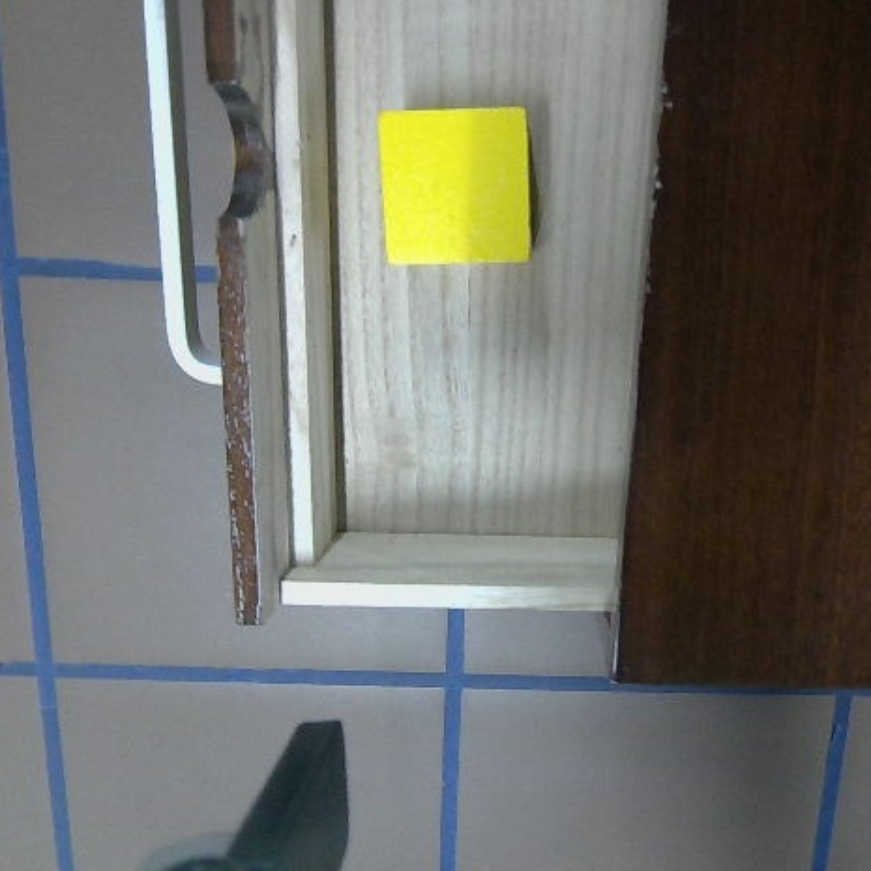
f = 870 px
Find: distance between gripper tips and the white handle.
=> ~22.8 centimetres.
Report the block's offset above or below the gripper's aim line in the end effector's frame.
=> 12.8 centimetres up.
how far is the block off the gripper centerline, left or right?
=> 4.1 centimetres left.
